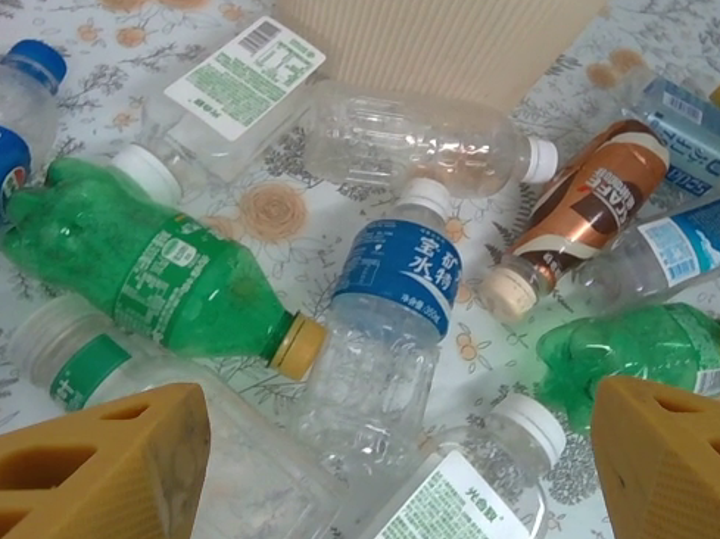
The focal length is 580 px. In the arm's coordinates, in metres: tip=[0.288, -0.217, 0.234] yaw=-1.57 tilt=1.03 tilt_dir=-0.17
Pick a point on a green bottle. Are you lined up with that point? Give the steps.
Green bottle: at (177, 284)
Going straight down, the gripper lands at: (275, 506)
Error right in the image ≈ -0.058 m
Error up in the image ≈ 0.084 m
Image right, in the arm's axes = (cos(yaw), sin(yaw)) = (cos(-1.57), sin(-1.57)) = (0.001, -1.000)
Image up, in the arm's axes = (-sin(yaw), cos(yaw)) = (1.000, 0.001)
Move = error right × image right + error up × image up = -0.058 × (0.001, -1.000) + 0.084 × (1.000, 0.001) = (0.084, 0.058) m
Target = tip + move = (0.288, -0.217) + (0.084, 0.058) = (0.372, -0.159) m
Distance to move = √(0.084² + 0.058²) = 0.102 m
Lined up (within 0.02 m)? 0.102 ≥ 0.02, so no
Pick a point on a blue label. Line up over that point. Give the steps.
Blue label: at (402, 262)
Going straight down, the gripper lands at: (275, 506)
Error right in the image ≈ 0.048 m
Error up in the image ≈ 0.107 m
Image right, in the arm's axes = (cos(yaw), sin(yaw)) = (cos(-1.57), sin(-1.57)) = (0.001, -1.000)
Image up, in the arm's axes = (-sin(yaw), cos(yaw)) = (1.000, 0.001)
Move = error right × image right + error up × image up = 0.048 × (0.001, -1.000) + 0.107 × (1.000, 0.001) = (0.107, -0.048) m
Target = tip + move = (0.288, -0.217) + (0.107, -0.048) = (0.395, -0.265) m
Distance to move = √(0.107² + (-0.048)²) = 0.117 m
Lined up before moving (within 0.02 m)? 0.117 ≥ 0.02, so no
